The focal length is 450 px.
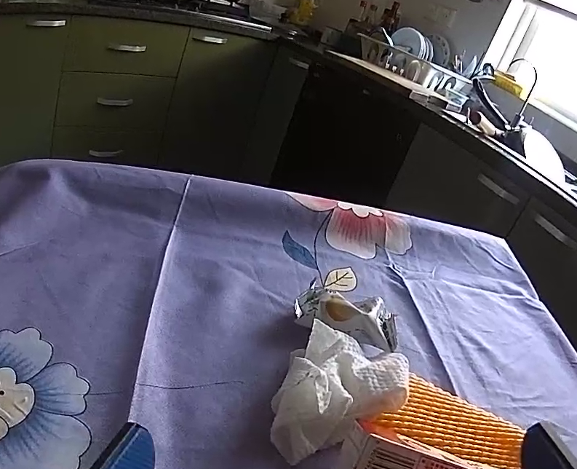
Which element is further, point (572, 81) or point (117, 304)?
point (572, 81)

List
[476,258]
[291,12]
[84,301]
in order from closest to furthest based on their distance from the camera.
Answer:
[84,301]
[476,258]
[291,12]

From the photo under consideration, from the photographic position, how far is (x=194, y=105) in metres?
1.824

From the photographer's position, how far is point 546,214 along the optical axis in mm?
918

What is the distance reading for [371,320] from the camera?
0.335m

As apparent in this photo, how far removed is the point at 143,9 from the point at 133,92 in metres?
0.339

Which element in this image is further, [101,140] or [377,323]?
[101,140]

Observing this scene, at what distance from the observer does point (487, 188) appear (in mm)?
1052

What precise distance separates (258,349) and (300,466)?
99 mm

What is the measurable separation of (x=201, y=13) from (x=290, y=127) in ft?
2.019

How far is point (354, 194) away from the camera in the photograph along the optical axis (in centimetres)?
147.6

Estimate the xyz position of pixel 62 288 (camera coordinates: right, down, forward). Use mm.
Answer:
(-174, 35, 311)

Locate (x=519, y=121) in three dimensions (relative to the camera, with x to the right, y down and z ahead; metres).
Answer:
(0.775, -0.416, 1.364)

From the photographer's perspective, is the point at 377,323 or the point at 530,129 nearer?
the point at 377,323

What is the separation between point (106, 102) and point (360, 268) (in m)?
1.520

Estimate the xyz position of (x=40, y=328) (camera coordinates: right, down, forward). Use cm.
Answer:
(-17.4, 5.7, 27.2)

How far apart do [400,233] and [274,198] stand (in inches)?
6.38

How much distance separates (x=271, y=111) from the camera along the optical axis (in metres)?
1.883

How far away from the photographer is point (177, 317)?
12.79 inches

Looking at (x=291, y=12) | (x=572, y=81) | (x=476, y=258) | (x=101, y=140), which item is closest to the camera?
(x=476, y=258)

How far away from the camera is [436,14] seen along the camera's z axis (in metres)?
1.802

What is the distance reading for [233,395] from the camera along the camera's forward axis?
0.279 m

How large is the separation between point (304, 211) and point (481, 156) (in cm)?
76.0
